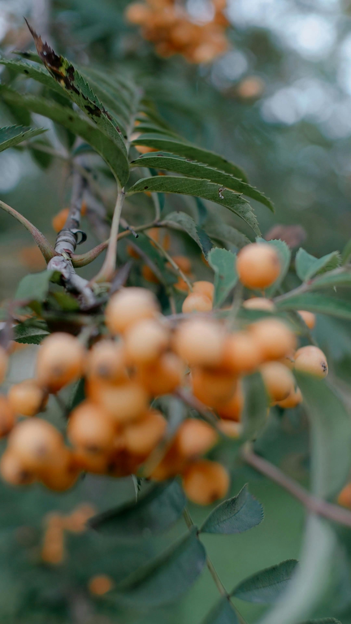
[request] How far back from the lens is the orange berry @ (59, 361)? Answer in centimetres.
[reply] 9.1
[request] Which is nearer to the camera, would you say: the ripe rowan berry @ (123, 400) or the thin stem @ (112, 243)?
[reply] ripe rowan berry
[request] Where along the depth axis is the green leaflet @ (200, 173), counting from the camera? Answer in centimetres.
[reply] 13.6
[request] farther from camera: the spot at pixel (137, 526) or the spot at pixel (232, 520)?
[reply] spot at pixel (232, 520)
[request] Say the depth of the spot at pixel (338, 441). Answer in centimetres.
[reply] 8.8
[request] What's the distance between the ripe rowan berry @ (123, 400) and the spot at pixel (103, 525)? Answer in centimetres.
[reply] 2.6
[request] Tell me how far into the scene the spot at pixel (103, 525) sits, measured from the camera. Answer in centimetres.
[reply] 9.8
